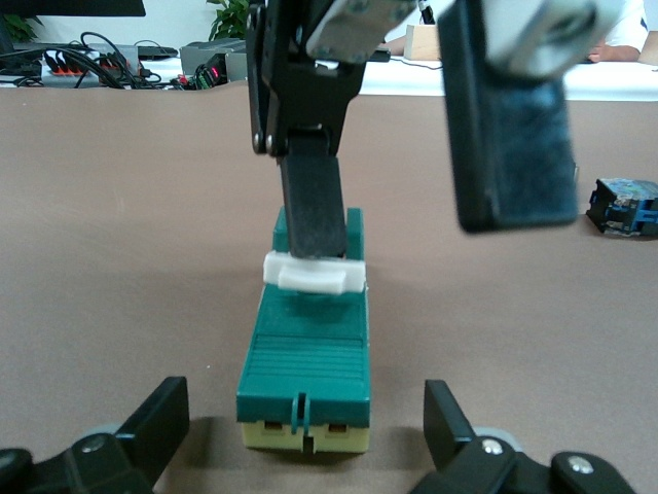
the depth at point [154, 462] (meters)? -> Somewhere near 0.121 meters.
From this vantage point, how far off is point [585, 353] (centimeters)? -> 18.1 centimeters from the camera.
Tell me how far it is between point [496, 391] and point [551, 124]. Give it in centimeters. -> My estimate is 11.6 centimeters.
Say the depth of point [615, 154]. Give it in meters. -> I'd estimate 0.433 meters.
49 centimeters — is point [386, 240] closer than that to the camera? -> Yes.
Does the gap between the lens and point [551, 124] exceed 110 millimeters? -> No.
